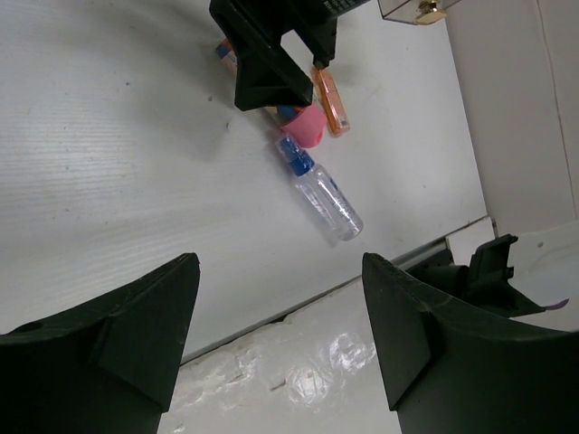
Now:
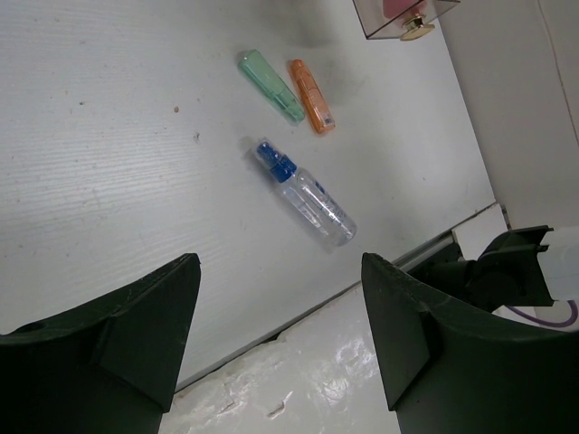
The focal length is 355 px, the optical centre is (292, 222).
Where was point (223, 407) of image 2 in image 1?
[233, 377]
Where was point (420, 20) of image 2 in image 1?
moved
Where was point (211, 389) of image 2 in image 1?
[223, 360]
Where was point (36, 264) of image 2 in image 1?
[79, 228]
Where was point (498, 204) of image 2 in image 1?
[488, 218]
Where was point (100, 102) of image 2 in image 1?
[144, 85]
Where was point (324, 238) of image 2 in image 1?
[331, 232]
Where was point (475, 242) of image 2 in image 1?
[465, 250]
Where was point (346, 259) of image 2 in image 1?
[350, 253]
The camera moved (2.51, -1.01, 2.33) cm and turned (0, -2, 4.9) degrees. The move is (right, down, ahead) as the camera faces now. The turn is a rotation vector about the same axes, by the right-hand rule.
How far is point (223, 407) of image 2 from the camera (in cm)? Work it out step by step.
In image 1: (233, 377)
Lens distortion: small
With the camera's turn undone = (233, 377) rotated by (0, 2, -4.9) degrees = (259, 380)
Parallax in x = 259 - 223 = 36 px
Pixels from centre = 259 - 292 = -33 px
Depth = (focal length * move right - pixels from centre * move ahead) / parallax = (355 * 2.51 - (-33) * 2.33) / 36 = (891.05 - (-76.89)) / 36 = 967.94 / 36 = 26.9 cm
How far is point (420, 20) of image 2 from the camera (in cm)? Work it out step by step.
In image 1: it moved, so can't triangulate
Depth: about 33.7 cm
